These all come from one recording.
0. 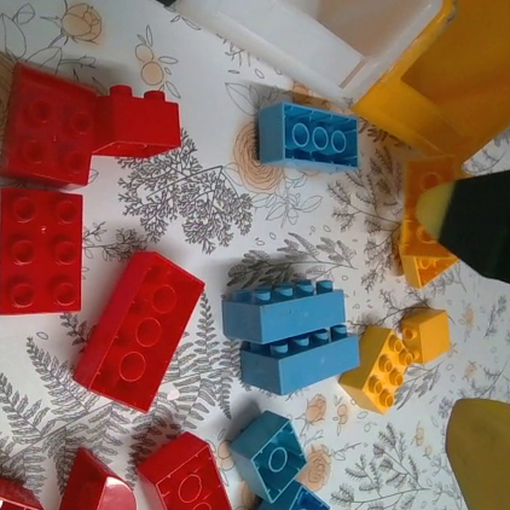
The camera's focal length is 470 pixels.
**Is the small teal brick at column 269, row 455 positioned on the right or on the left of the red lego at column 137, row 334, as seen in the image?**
right

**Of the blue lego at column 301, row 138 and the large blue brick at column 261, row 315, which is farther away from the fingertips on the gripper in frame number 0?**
blue lego

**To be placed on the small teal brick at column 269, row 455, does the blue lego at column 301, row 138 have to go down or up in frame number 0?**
down

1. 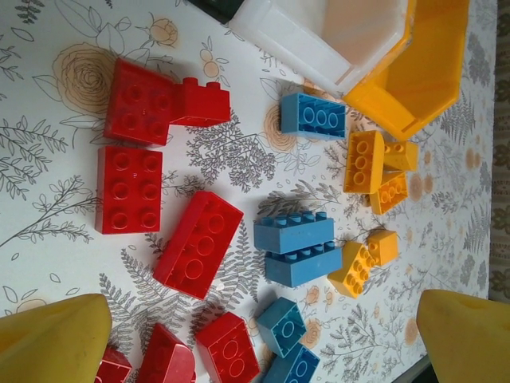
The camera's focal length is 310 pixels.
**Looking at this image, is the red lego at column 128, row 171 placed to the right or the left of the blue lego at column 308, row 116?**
left

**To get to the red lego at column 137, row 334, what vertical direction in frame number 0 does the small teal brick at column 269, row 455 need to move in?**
up

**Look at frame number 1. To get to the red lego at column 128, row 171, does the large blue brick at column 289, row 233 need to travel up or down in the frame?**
up

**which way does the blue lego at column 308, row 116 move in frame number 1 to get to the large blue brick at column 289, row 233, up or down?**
down

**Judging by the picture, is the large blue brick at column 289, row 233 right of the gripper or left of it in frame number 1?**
right

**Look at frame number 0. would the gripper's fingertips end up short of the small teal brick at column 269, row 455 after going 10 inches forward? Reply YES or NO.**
NO

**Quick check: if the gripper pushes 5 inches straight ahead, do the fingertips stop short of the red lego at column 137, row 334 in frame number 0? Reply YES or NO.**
NO

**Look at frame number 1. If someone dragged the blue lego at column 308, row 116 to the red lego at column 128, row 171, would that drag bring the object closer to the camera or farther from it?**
closer

